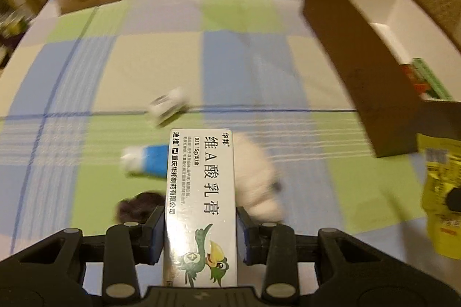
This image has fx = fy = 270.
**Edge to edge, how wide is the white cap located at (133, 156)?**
2.5 cm

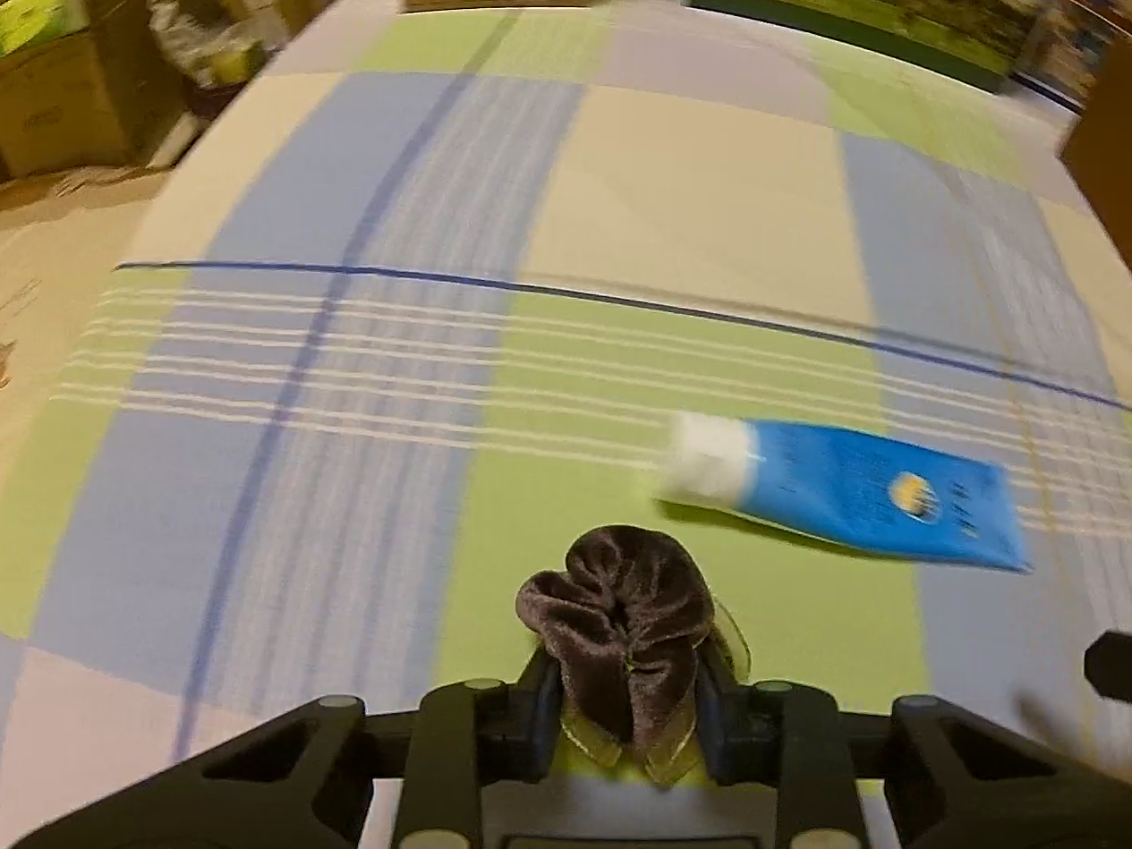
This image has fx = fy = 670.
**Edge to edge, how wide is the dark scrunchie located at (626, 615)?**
3.9 cm

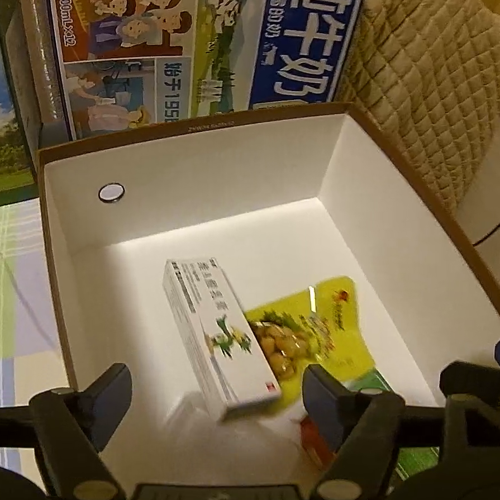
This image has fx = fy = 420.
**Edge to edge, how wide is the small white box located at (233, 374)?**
4.4 cm

